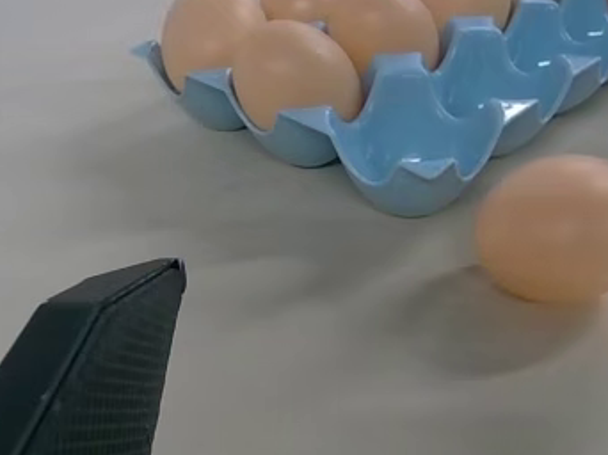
> Tell me how far it is between the surface at x=384, y=47 and the surface at x=333, y=199. I need it in cm. Answer in a sentence.
The distance from the surface at x=384, y=47 to the surface at x=333, y=199 is 5.9 cm.
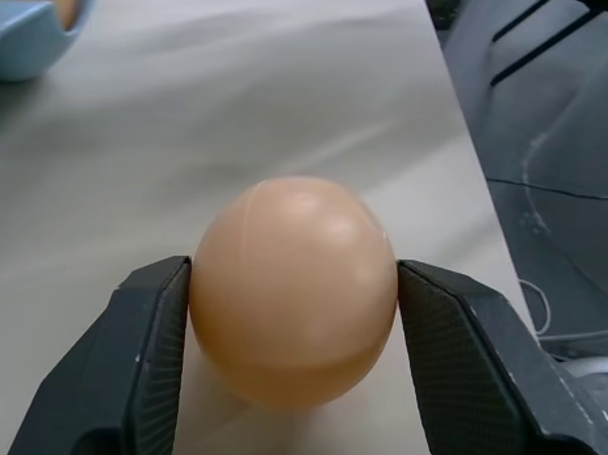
> Tell me how far it is between the surface at x=364, y=331 and the surface at x=489, y=324. I need it in cm. Answer in a sentence.
The distance from the surface at x=364, y=331 to the surface at x=489, y=324 is 2.4 cm.
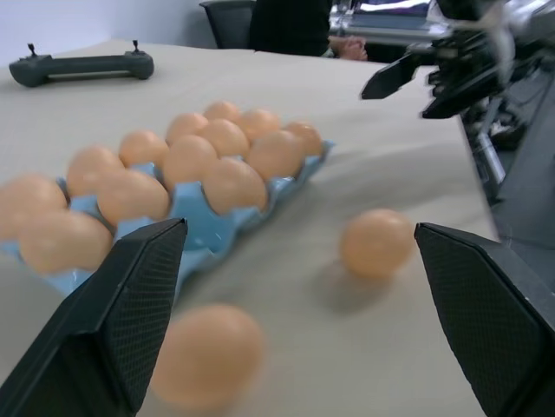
> Tell me how far it is between the surface at x=132, y=158 and the surface at x=291, y=249. I need it in cm. Answer in a sentence.
The distance from the surface at x=132, y=158 to the surface at x=291, y=249 is 13.2 cm.
